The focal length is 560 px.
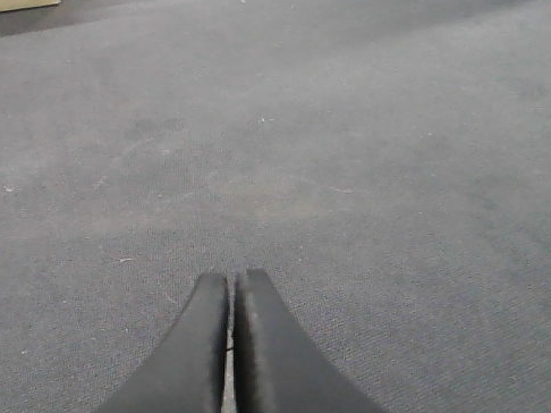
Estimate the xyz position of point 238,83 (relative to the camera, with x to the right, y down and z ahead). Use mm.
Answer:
(-47, -158, 706)

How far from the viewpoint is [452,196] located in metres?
0.525

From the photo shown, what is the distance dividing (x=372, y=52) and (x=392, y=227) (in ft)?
1.221

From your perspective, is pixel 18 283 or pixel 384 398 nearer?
pixel 384 398

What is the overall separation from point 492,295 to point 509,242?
66 mm

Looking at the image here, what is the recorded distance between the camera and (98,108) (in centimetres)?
65.6

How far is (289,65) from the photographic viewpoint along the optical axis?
0.750 meters

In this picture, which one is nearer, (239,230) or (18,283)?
(18,283)

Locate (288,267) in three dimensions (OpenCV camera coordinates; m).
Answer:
(0.010, 0.048, 0.452)

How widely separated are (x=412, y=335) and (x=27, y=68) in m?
0.622

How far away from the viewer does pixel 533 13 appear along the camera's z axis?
891 millimetres

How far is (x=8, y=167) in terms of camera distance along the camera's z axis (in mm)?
558

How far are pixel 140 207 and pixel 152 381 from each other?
44.6cm

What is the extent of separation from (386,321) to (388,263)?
5.9 cm

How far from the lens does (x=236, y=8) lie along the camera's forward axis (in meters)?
0.934

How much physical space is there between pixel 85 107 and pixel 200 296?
1.979 feet

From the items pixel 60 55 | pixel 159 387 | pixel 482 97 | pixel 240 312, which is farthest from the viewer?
pixel 60 55

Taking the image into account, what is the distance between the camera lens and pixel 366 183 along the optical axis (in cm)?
54.0

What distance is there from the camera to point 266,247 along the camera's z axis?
46.8 cm

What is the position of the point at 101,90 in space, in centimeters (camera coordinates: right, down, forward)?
(-22.3, -14.9, 69.5)

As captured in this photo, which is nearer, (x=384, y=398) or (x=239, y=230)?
(x=384, y=398)

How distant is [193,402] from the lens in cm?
7.1

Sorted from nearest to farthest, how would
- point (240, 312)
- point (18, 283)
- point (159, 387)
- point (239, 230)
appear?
point (159, 387), point (240, 312), point (18, 283), point (239, 230)
